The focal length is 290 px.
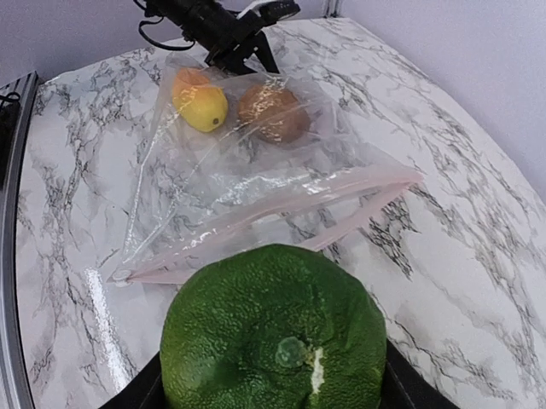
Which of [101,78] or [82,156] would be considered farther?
[101,78]

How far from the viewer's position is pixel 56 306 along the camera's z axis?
220mm

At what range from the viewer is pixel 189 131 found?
34.8 cm

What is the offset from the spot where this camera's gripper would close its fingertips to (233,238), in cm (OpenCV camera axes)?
(-3.2, -1.8, 18.1)

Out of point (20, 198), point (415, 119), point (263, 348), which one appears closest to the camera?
point (263, 348)

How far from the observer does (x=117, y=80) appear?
1.355 feet

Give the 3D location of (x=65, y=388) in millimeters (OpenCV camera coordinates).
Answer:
(-177, 165, 180)

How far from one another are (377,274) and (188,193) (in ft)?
0.674

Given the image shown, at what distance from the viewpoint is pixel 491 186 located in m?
0.333

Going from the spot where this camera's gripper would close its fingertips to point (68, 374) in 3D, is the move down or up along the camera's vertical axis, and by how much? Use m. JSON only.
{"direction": "down", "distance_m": 0.101}

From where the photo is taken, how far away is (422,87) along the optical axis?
45.0 cm

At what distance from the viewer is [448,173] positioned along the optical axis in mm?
339

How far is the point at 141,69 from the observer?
16.94 inches

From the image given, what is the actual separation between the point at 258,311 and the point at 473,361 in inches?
11.14

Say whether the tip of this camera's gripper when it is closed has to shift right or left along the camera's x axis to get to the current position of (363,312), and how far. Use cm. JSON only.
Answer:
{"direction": "right", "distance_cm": 2.5}

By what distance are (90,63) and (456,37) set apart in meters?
0.730

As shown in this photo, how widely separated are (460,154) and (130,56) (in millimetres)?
578

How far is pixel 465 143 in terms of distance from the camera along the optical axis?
0.377 meters

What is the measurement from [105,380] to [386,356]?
9.23 inches

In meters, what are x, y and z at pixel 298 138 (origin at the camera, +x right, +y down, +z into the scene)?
(0.038, -0.075, 0.339)

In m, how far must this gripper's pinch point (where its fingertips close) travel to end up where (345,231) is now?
0.206

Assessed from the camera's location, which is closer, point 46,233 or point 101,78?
point 46,233

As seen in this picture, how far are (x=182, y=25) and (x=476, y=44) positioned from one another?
47.4 centimetres

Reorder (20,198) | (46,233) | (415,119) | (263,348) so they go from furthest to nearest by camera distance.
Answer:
(415,119)
(20,198)
(46,233)
(263,348)

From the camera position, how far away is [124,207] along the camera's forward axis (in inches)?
11.23

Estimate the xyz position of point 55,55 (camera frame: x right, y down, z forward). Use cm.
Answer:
(-43.9, -30.6, 45.1)

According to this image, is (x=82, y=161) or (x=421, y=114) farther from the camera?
(x=421, y=114)
